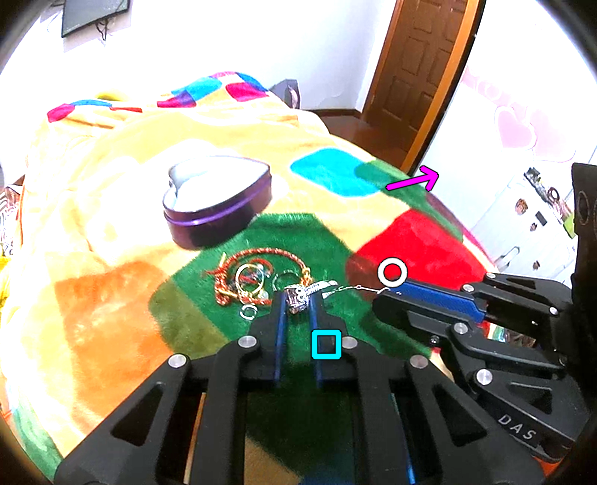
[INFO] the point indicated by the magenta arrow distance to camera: 40 inches
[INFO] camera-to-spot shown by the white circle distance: 7 inches
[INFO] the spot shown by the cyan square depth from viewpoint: 3 inches
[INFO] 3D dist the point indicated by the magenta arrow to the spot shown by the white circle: 44 inches
